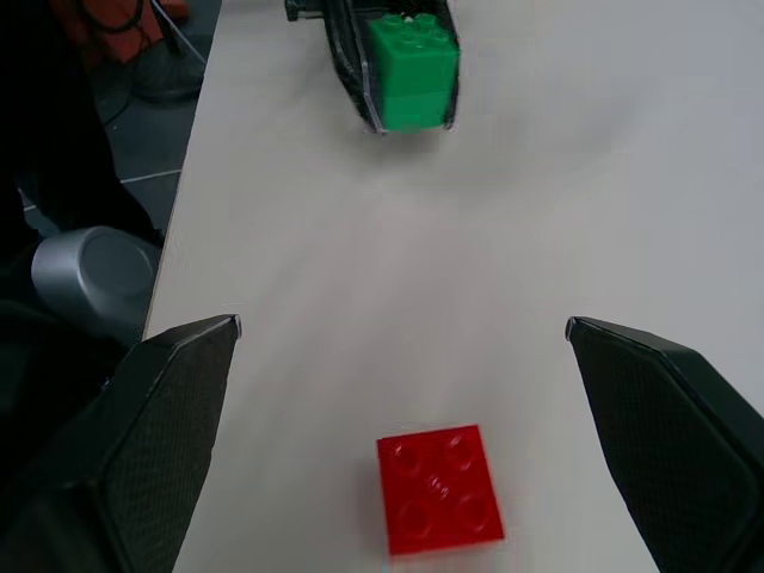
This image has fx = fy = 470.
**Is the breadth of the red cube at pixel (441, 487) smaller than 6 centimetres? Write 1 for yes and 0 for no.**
1

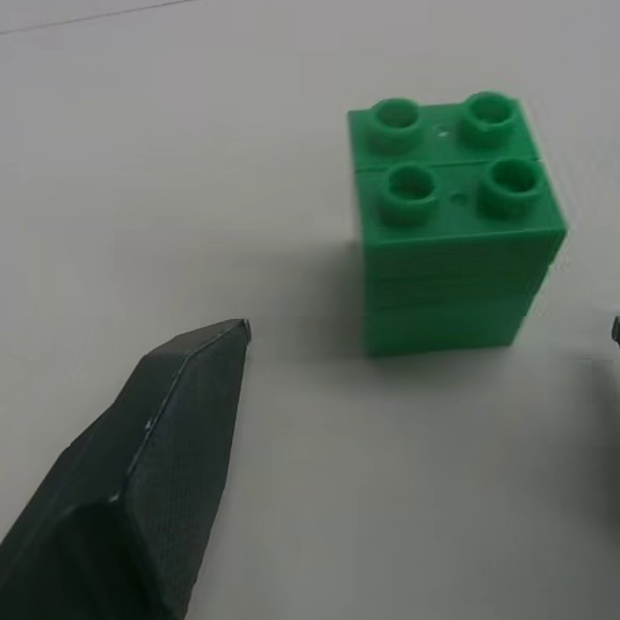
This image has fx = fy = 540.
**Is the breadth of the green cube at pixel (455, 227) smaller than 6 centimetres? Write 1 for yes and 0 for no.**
1

